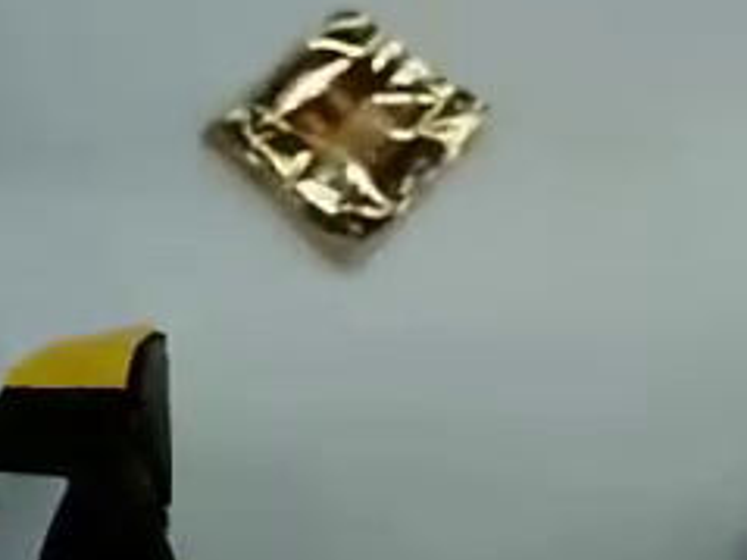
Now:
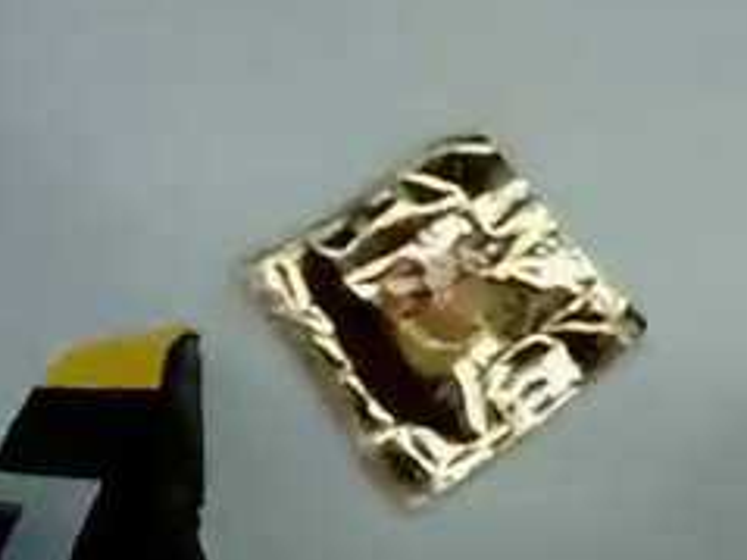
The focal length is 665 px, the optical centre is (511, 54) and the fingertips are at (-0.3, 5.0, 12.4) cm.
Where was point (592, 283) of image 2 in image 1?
[453, 92]
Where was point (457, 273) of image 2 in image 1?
[356, 102]
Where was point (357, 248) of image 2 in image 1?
[283, 98]
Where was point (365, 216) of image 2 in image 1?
[284, 77]
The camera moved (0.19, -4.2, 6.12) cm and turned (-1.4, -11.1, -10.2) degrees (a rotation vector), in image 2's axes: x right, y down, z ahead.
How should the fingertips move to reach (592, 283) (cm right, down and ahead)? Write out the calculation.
In image 1: (453, 92)
Lens distortion: small
With the camera's turn undone = (453, 92) rotated by (1.4, 11.1, 10.2) degrees = (577, 76)
Parallax in y = 76 − 283 = -207 px
Pixels from centre = 76 − 54 = 22 px
Depth = (focal length × move down − pixels from centre × move ahead) ÷ parallax = (665 × (-4.2) − 22 × 6.12) ÷ (-207) = (-2793 − 134.64) ÷ (-207) = -2927.64 ÷ (-207) = 14.1 cm
Right of the camera ≈ 1.8 cm
Down from the camera ≈ 5.1 cm
From the fingertips = (right, down, depth) − fingertips = (1.8, 5.1, 14.1) − (-0.3, 5.0, 12.4) = (2.1, 0.1, 1.7) cm
Is that point where the fingertips would close? no
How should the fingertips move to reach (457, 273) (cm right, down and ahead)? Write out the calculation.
In image 1: (356, 102)
Lens distortion: small
With the camera's turn undone = (356, 102) rotated by (1.4, 11.1, 10.2) degrees = (483, 69)
Parallax in y = 69 − 273 = -204 px
Pixels from centre = 69 − 54 = 15 px
Depth = (focal length × move down − pixels from centre × move ahead) ÷ parallax = (665 × (-4.2) − 15 × 6.12) ÷ (-204) = (-2793 − 91.8) ÷ (-204) = -2884.8 ÷ (-204) = 14.1 cm
Right of the camera ≈ -1.2 cm
Down from the camera ≈ 4.9 cm
From the fingertips = (right, down, depth) − fingertips = (-1.2, 4.9, 14.1) − (-0.3, 5.0, 12.4) = (-0.9, -0.1, 1.7) cm
Is that point where the fingertips would close? no
